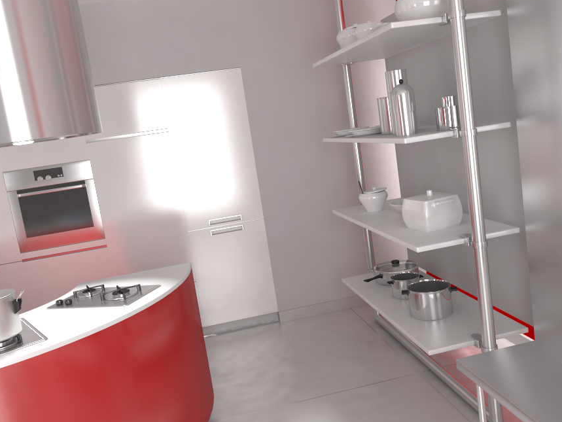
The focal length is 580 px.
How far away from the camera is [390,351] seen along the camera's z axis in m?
3.82

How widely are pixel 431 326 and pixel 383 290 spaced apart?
2.42 feet

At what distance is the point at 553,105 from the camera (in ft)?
7.62

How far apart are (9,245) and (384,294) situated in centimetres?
270

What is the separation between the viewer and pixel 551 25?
226 centimetres

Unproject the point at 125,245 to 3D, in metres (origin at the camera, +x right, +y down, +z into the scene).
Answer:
(-1.17, 0.26, 4.41)

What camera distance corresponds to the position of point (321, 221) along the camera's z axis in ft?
15.3

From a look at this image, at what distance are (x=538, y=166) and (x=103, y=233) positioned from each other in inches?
122

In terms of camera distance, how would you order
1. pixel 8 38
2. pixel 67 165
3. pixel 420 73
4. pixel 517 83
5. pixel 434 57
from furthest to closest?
1. pixel 67 165
2. pixel 420 73
3. pixel 434 57
4. pixel 517 83
5. pixel 8 38

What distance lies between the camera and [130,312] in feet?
8.23

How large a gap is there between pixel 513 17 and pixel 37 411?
98.8 inches

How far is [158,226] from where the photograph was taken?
4.43m

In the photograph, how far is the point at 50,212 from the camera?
428cm

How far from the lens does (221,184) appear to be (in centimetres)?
448

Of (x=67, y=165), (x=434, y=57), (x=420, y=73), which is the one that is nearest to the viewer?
(x=434, y=57)

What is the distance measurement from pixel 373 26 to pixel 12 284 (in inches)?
123

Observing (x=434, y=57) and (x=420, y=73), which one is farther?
(x=420, y=73)

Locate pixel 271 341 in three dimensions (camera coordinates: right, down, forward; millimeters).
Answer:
(-67, 969, 4322)

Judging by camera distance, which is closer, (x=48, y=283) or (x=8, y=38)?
(x=8, y=38)

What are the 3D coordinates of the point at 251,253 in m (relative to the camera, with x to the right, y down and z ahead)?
(-0.23, 0.34, 4.59)

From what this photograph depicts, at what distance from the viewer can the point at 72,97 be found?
2.31 metres

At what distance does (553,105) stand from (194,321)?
79.0 inches

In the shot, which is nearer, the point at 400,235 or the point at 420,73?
the point at 400,235
